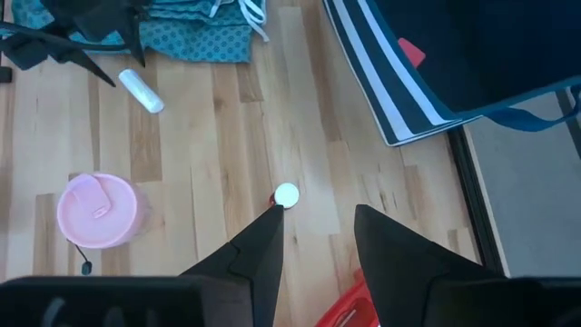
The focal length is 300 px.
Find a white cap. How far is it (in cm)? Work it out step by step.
Pixel: (130, 78)
Edge pixels: (122, 70), (160, 111)
Size in pixels = sqrt((160 - 122)**2 + (111 - 70)**2) = 56 px
Physical size ~ 8.3 cm
Depth = focal length * physical size / size in pixels = 300 * 8.3 / 56 = 44.5 cm
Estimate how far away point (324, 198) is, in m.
0.47
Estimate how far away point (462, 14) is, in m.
0.49
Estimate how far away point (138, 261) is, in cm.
41.6
